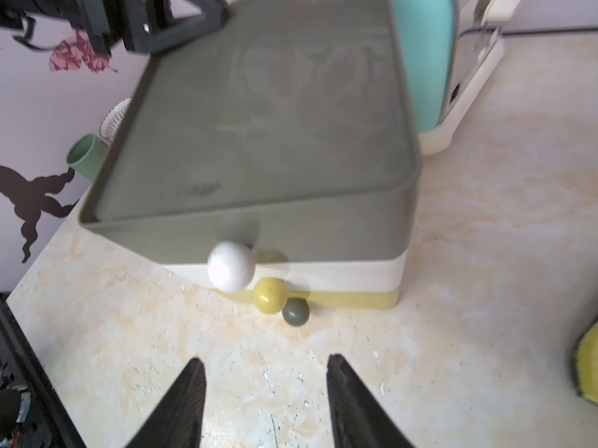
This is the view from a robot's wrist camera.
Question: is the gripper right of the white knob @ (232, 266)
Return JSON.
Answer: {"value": true}

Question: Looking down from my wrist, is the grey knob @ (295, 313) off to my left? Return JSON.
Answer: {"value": false}

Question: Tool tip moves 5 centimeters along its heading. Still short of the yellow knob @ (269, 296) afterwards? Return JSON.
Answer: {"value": true}

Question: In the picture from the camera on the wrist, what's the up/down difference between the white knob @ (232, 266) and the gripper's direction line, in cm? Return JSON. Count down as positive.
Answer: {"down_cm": -0.8}

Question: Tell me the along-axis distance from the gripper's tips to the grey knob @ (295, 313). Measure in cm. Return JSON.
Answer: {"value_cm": 13.6}

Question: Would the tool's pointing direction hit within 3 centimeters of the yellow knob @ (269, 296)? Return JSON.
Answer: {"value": false}

